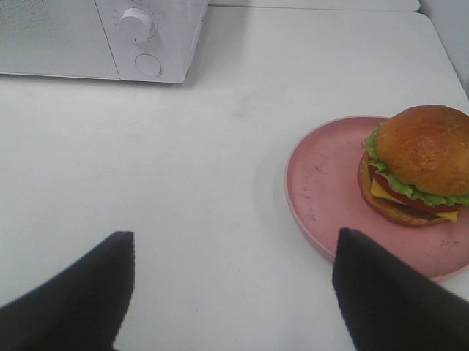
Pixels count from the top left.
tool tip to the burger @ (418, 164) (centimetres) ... 26.5
